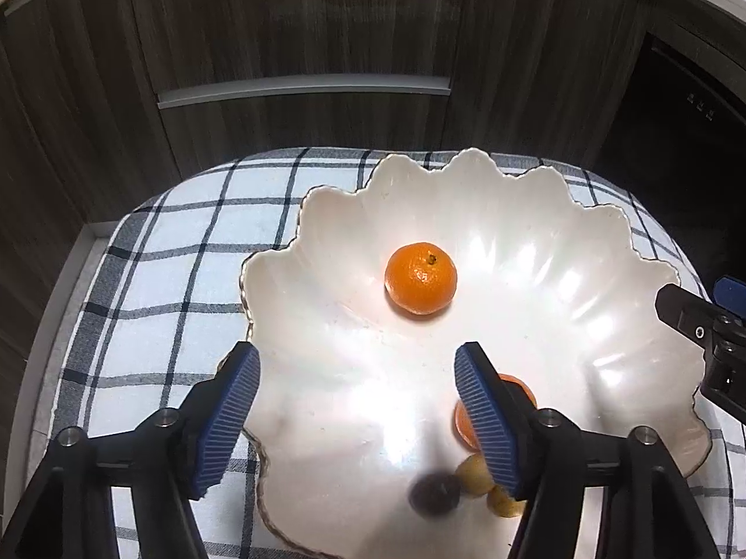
Q1. open gripper how much for the tangerine near 420,276, in centimeters?
A1. 4.5cm.

Q2. How far is the tangerine near 420,276 from the white scalloped bowl near 349,417, in centimeters?
A2. 9.2cm.

Q3. What's the distance to the tangerine near 420,276 from the camera position, in centimeters?
A3. 21.0cm.

